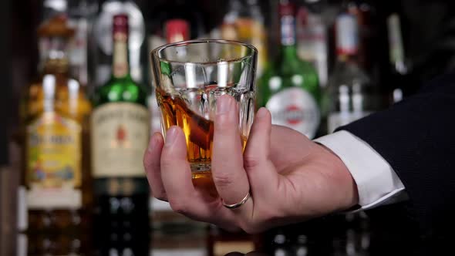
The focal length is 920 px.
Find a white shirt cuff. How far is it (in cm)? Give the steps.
Location: (366, 170)
Edges: (333, 133), (395, 201)
Apparent size = sqrt((395 - 333)^2 + (201 - 133)^2) = 92 px
Actual size ≈ 7.6 cm
Depth = focal length * actual size / apparent size = 920 * 7.6 / 92 = 76.0 cm
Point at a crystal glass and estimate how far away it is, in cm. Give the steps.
Location: (202, 89)
Edges: (193, 177), (210, 40)
Apparent size = sqrt((210 - 193)^2 + (177 - 40)^2) = 138 px
Actual size ≈ 10.2 cm
Depth = focal length * actual size / apparent size = 920 * 10.2 / 138 = 68.0 cm
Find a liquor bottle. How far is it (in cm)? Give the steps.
Location: (348, 78)
Edges: (347, 13), (350, 121)
Apparent size = sqrt((350 - 347)^2 + (121 - 13)^2) = 108 px
Actual size ≈ 14.5 cm
Depth = focal length * actual size / apparent size = 920 * 14.5 / 108 = 123.5 cm
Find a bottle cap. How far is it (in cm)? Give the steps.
Location: (55, 28)
Edges: (38, 28), (73, 29)
Apparent size = sqrt((73 - 38)^2 + (29 - 28)^2) = 35 px
Actual size ≈ 4.9 cm
Depth = focal length * actual size / apparent size = 920 * 4.9 / 35 = 128.8 cm
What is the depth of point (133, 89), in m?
1.22
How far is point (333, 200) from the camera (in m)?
0.72
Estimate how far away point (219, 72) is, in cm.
67.5
